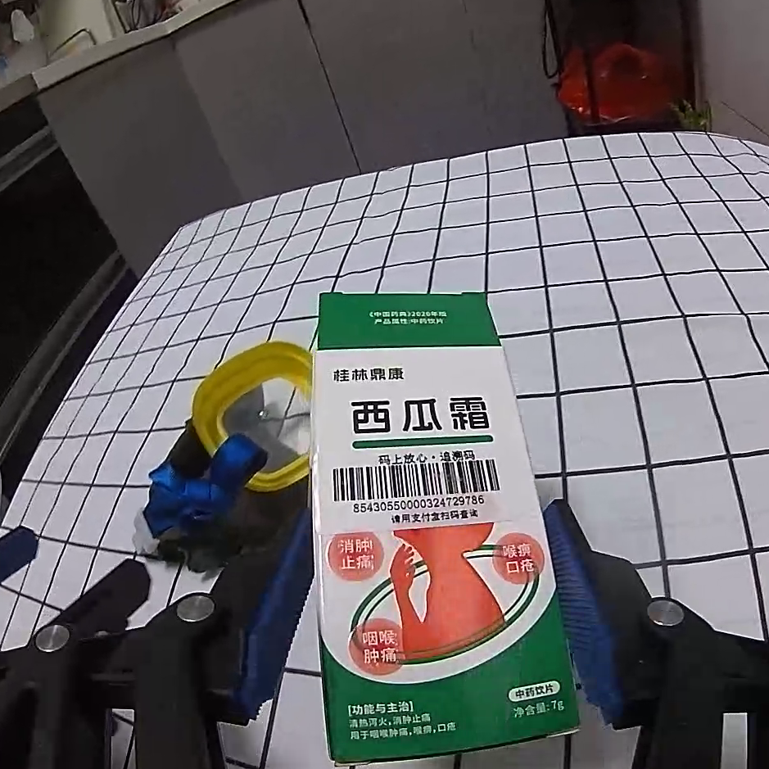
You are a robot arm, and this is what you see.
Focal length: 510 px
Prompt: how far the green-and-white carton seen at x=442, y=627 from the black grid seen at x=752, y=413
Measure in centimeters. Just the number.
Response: 19.6

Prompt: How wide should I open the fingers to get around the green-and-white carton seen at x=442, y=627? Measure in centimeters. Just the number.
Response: 5.1

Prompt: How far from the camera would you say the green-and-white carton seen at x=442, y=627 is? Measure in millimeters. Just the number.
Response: 94

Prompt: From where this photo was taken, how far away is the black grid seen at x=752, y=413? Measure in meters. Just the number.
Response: 0.209

